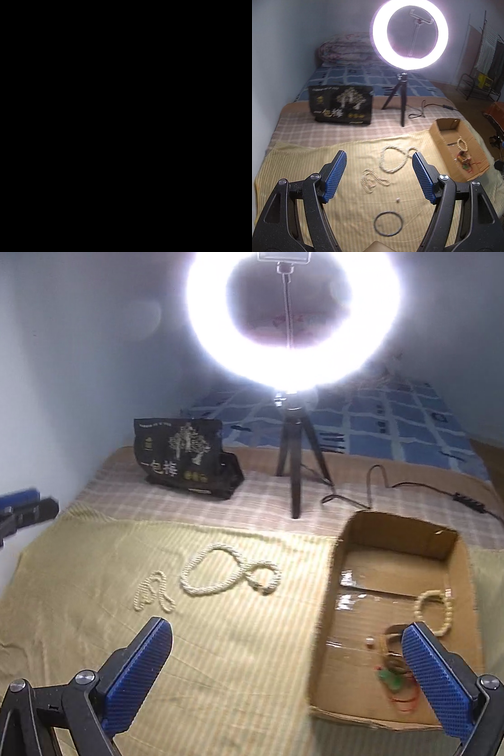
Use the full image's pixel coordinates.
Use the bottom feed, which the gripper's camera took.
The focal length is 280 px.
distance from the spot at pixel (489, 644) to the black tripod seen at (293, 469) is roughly 40 cm
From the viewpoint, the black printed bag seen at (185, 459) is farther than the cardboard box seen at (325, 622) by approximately 24 cm.
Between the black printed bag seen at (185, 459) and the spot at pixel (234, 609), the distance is 30 cm.
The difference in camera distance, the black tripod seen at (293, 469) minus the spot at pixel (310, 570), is 8 cm.
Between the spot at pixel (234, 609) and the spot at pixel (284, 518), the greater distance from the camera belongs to the spot at pixel (284, 518).
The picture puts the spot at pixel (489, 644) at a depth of 22 cm.
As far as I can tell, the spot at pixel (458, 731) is 4 cm from the camera.
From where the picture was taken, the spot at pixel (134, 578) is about 40 cm away.
